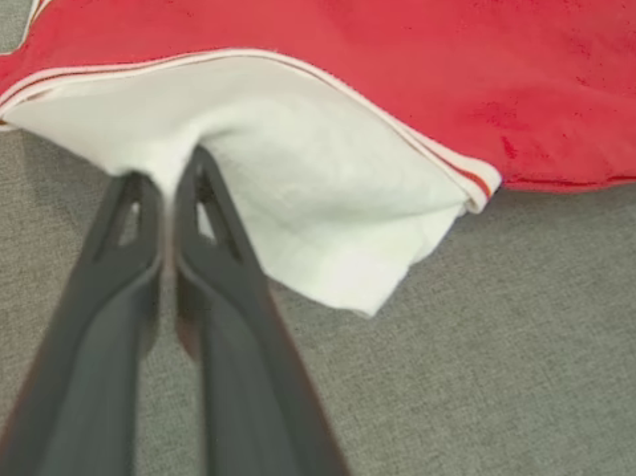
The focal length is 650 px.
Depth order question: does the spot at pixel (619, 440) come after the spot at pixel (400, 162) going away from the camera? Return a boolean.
true
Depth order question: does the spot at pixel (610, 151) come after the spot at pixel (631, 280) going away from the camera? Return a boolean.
false
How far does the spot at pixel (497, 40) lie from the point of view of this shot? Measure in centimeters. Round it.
28
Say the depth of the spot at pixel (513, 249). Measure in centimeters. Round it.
29
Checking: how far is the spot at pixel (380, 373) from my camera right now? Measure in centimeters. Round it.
26
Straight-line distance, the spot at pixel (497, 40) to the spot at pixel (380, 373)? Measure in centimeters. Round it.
14
